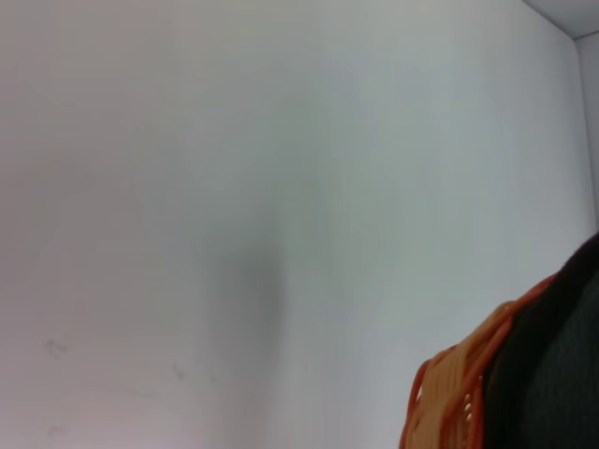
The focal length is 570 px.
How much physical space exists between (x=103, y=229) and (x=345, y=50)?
193 mm

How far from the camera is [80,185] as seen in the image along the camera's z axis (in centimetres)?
24.3

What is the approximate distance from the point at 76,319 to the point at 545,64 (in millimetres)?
557

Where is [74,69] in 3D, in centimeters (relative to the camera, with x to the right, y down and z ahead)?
(-9.4, -6.8, 24.2)

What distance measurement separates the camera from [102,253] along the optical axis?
0.248 meters

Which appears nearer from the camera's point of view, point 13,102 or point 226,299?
point 13,102

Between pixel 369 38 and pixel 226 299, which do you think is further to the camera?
pixel 369 38

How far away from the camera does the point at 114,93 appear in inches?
9.96

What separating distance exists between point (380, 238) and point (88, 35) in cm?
20.9

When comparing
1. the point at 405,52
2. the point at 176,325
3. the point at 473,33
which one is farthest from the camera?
the point at 473,33

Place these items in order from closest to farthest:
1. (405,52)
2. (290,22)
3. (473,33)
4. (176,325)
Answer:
(176,325) → (290,22) → (405,52) → (473,33)

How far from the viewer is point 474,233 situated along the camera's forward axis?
0.468m

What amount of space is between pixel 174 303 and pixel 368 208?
0.147m

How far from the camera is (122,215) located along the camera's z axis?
254 mm

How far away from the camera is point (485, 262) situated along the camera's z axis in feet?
1.566

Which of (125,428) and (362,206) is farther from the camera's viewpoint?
(362,206)

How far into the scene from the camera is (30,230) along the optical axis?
229mm

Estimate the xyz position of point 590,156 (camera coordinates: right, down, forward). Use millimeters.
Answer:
(368, -94, 731)

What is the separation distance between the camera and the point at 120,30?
25.5 cm

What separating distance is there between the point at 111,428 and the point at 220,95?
0.535 ft

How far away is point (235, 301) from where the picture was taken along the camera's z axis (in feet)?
0.957

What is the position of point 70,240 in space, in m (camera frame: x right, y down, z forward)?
(-0.095, 0.004, 0.239)

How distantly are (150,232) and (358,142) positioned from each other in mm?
155
